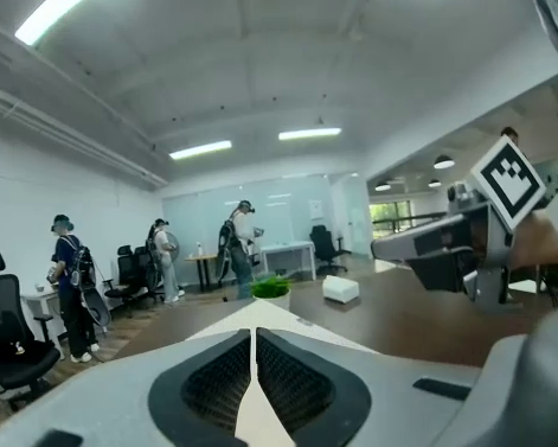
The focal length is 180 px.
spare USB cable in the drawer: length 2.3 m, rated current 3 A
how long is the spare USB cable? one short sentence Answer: The spare USB cable is 2.3 m long.
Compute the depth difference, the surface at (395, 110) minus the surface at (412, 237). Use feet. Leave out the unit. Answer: 10.1
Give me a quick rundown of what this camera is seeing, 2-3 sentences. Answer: It's a wide-angle view of an office-like room, with black gripper fingers at the bottom and a brown tabletop holding a small green plant and a white box-shaped object. Three people wearing headgear and backpacks stand at tables further back, near office chairs. On the right, a handheld or robotic device carries a black and white square marker.
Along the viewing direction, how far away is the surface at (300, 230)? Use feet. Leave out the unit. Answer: 14.3
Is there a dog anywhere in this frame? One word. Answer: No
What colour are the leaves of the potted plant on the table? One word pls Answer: Green
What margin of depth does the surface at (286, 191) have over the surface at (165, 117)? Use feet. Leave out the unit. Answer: 4.6
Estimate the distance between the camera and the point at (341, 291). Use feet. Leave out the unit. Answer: 2.0
